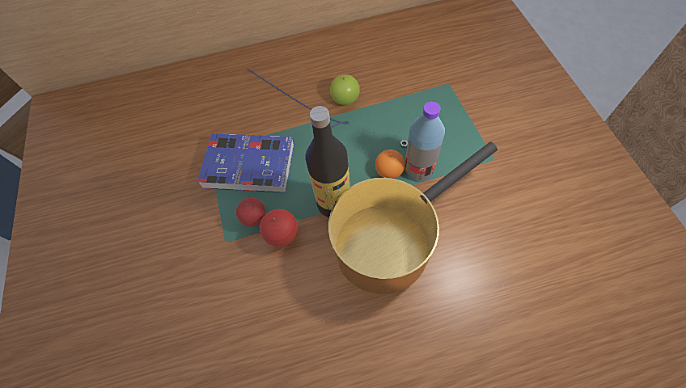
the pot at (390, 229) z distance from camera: 83 centimeters
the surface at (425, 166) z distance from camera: 83 centimeters
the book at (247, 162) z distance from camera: 90 centimeters
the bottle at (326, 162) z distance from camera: 68 centimeters
